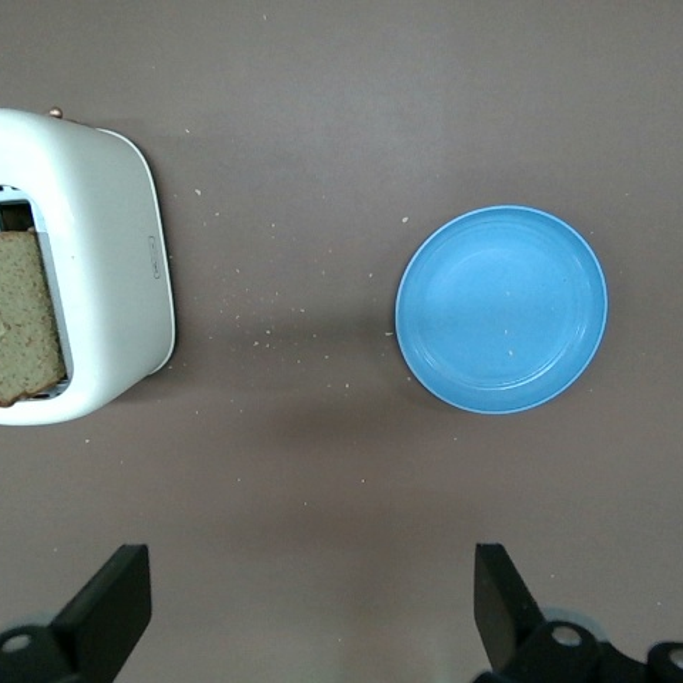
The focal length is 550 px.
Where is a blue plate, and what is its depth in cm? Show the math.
Location: (500, 308)
Endpoints: (394, 309), (608, 309)
Apparent size = 608 − 394 = 214 px
True size ≈ 20.1 cm
Depth = focal length × true size ÷ apparent size = 550 × 20.1 ÷ 214 = 51.7 cm
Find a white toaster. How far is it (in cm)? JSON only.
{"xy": [110, 242], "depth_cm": 40.9}
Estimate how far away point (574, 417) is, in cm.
56.7
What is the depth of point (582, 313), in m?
0.529
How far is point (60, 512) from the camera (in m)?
0.606
